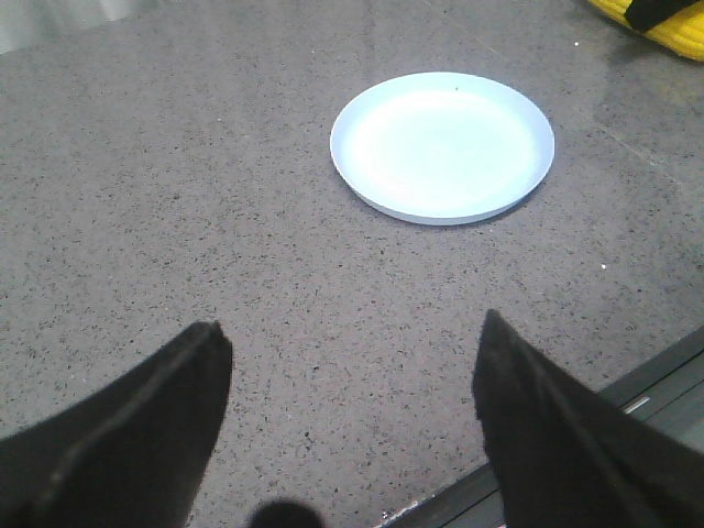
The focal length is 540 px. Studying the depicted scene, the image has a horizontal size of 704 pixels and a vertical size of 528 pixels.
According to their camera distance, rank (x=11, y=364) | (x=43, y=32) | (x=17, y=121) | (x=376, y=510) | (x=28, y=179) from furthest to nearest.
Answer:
(x=43, y=32), (x=17, y=121), (x=28, y=179), (x=11, y=364), (x=376, y=510)

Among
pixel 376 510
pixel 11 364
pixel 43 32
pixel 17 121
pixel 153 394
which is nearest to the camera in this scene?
pixel 153 394

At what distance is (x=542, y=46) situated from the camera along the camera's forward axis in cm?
55.5

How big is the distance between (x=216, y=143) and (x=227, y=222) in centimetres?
10.1

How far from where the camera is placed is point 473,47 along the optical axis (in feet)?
1.846

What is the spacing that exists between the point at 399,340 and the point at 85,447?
0.293 meters

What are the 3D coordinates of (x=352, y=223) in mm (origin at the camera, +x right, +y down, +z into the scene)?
(0, -12, 419)

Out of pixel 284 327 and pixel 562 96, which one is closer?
pixel 284 327

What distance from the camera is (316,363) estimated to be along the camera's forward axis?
0.345 m

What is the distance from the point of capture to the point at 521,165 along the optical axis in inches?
17.29

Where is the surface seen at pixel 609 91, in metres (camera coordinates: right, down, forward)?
(0.237, -0.136, 0.500)

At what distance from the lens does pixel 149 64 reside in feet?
1.924

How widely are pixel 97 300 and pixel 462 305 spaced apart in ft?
0.848

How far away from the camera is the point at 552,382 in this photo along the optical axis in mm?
88

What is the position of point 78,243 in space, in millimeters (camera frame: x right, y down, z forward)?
(-215, 3, 426)

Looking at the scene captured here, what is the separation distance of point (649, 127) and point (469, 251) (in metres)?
0.212

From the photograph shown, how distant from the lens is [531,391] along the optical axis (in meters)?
0.091

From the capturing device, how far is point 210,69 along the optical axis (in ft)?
1.875

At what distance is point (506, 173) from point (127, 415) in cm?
39.9

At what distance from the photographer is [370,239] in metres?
0.408

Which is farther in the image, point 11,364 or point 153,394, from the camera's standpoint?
point 11,364

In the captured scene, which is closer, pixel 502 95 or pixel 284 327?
pixel 284 327

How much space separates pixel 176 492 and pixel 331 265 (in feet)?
1.001
